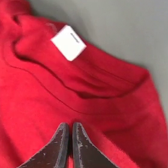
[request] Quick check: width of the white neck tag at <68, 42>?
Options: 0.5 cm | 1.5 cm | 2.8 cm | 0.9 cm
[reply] 2.8 cm
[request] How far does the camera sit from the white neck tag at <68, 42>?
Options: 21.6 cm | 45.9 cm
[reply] 21.6 cm
